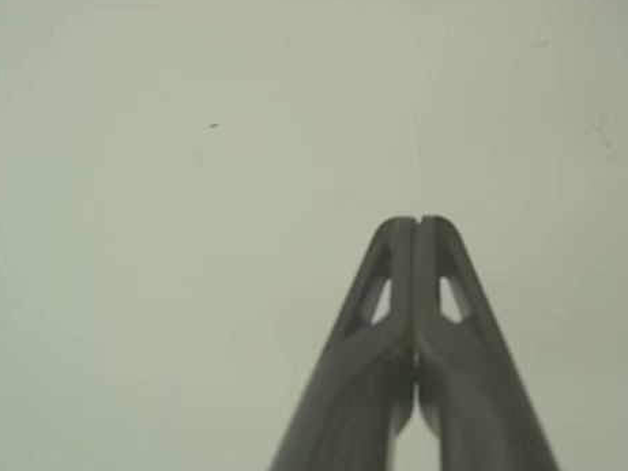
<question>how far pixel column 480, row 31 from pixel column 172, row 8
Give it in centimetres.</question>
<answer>Roughly 28.0 centimetres</answer>
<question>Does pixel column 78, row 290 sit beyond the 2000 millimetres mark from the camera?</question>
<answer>No</answer>
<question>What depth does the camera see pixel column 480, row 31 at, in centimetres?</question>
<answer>Roughly 60.2 centimetres</answer>
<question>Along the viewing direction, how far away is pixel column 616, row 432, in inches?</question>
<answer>Roughly 32.1 inches</answer>
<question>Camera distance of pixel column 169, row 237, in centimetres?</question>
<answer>Roughly 71.5 centimetres</answer>
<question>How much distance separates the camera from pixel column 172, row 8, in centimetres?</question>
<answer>Roughly 61.4 centimetres</answer>
